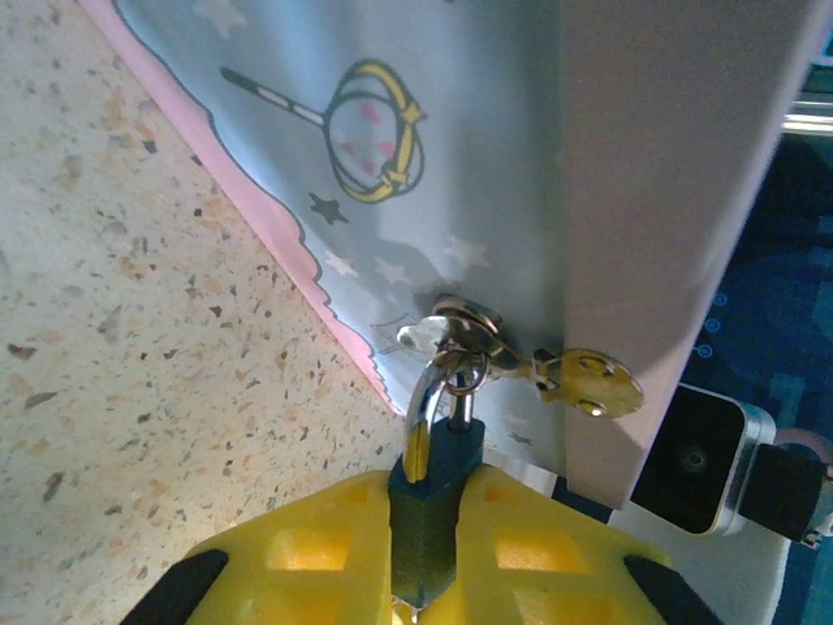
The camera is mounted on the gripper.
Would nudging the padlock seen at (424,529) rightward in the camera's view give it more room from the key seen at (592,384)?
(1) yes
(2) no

(2)

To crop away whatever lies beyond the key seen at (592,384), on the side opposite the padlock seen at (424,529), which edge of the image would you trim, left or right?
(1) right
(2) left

(1)

